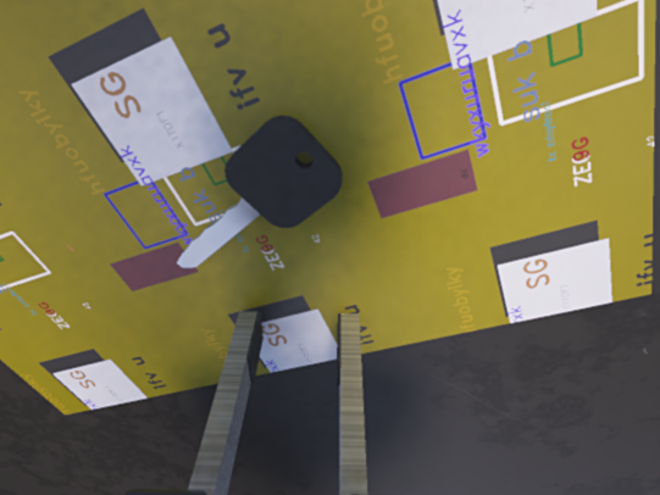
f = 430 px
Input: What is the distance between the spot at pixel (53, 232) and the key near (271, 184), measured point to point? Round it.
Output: around 0.06m
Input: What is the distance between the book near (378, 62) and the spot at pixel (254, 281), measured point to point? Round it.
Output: around 0.07m
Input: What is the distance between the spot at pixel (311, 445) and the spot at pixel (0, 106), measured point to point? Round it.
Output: around 0.16m
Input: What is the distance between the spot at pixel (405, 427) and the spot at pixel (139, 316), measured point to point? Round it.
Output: around 0.11m
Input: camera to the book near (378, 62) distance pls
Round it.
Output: around 0.09m
